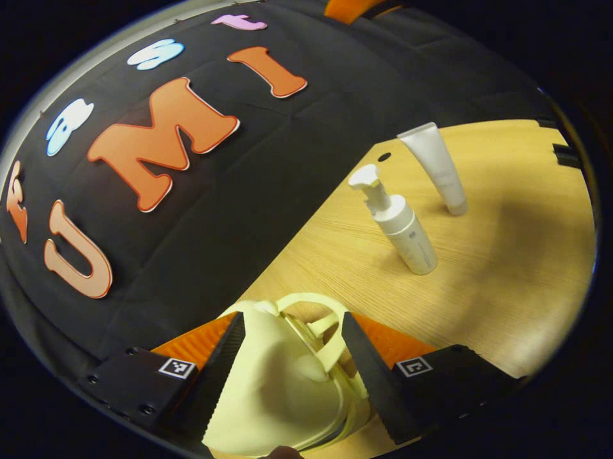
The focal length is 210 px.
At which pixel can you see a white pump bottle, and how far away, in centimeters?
(401, 226), 22.9 centimeters

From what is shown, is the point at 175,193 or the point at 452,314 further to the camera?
the point at 175,193

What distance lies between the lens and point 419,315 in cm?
23.6

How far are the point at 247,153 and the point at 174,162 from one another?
237mm

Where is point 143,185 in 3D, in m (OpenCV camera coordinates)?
(-0.479, -0.153, 0.451)

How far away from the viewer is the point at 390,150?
0.709 metres

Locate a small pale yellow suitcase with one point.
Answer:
(272, 389)

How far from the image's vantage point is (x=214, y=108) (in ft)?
1.639

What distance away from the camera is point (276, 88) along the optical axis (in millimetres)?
541

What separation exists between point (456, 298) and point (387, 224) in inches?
6.27

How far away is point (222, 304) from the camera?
0.682 m

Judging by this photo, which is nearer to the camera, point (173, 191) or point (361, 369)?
point (361, 369)

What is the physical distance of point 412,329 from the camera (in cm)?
22.5

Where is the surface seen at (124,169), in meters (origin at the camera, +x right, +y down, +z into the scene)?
(-0.535, -0.209, 0.400)

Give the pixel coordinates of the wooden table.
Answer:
[508, 268]

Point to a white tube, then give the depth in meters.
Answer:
(438,167), 0.244 meters

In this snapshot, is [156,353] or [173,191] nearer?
[156,353]

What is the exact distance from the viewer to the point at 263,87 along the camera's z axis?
519 mm

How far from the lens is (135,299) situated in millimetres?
494

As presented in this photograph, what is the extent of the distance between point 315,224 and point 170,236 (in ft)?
1.629

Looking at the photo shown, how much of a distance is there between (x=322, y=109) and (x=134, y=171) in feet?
2.290
